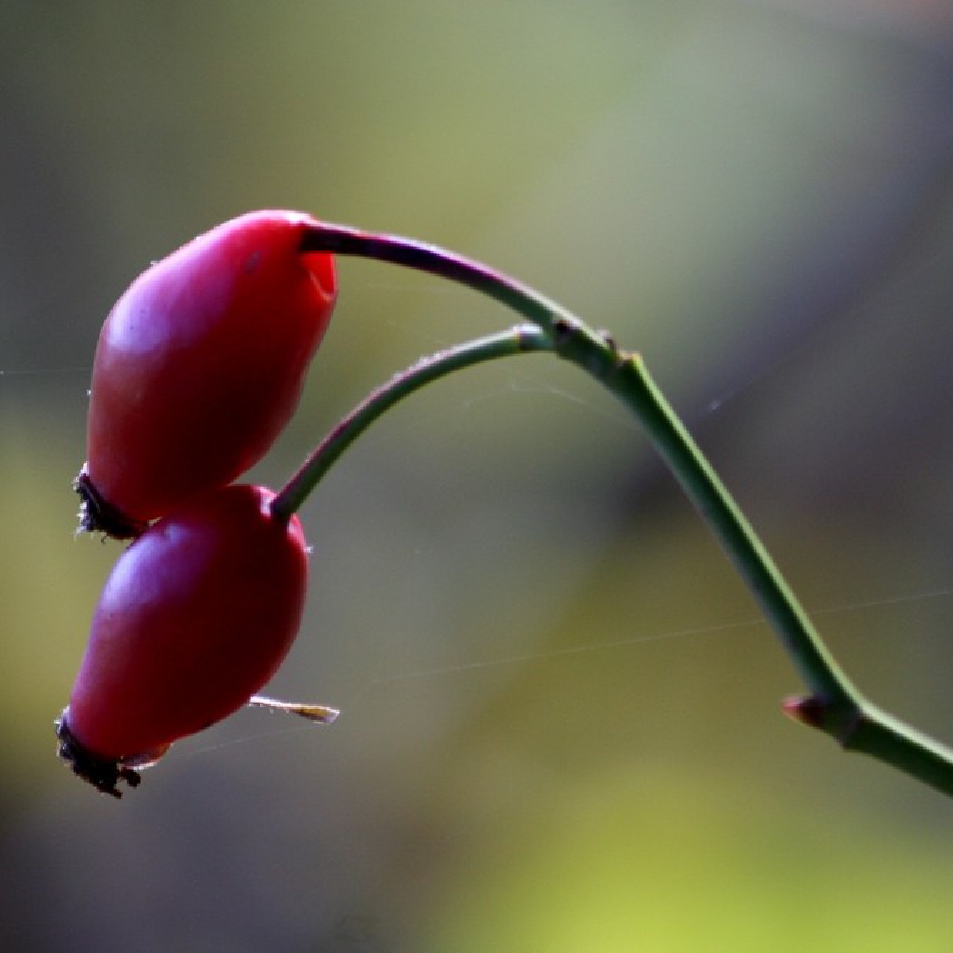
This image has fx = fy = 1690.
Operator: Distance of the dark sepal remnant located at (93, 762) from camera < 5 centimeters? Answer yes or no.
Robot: no
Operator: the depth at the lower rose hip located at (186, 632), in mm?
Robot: 92
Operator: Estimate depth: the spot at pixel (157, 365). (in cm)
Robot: 9.0
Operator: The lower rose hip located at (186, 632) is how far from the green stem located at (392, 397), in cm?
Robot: 1.7
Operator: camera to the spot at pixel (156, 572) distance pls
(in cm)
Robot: 9.3
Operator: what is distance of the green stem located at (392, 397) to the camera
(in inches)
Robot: 3.5
